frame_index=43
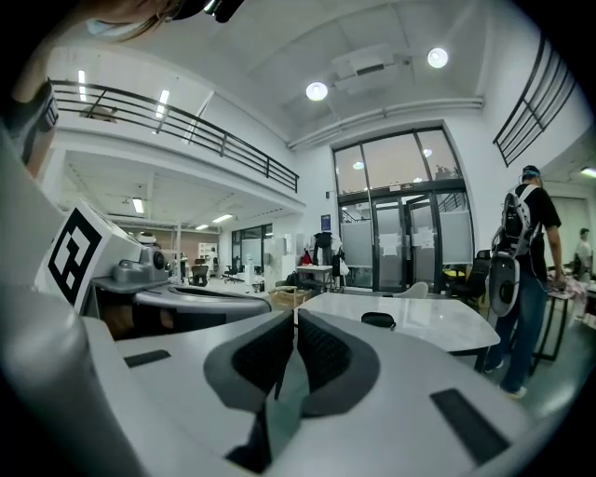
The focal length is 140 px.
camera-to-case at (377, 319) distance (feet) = 1.9
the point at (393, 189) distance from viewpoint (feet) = 9.8
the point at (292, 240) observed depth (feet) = 13.1
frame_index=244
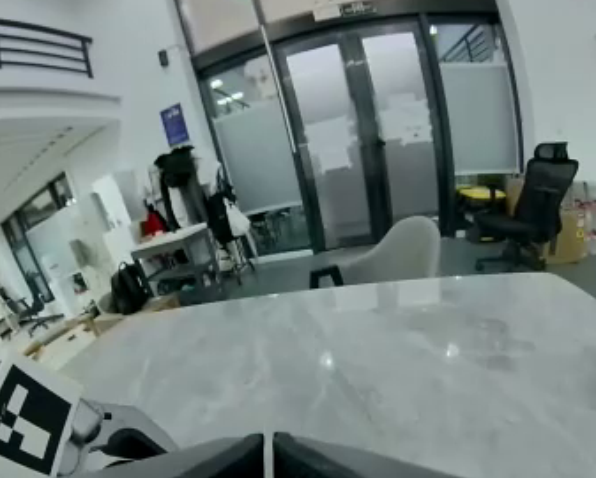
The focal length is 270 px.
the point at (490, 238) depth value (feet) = 8.5
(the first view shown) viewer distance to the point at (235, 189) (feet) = 8.2
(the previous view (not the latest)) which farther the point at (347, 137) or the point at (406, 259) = point at (347, 137)
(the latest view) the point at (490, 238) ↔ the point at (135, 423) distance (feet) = 10.7
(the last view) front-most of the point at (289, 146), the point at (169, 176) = point at (169, 176)
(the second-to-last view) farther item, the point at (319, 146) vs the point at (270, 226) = point at (270, 226)
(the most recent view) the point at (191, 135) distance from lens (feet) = 9.3
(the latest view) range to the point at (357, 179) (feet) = 10.0
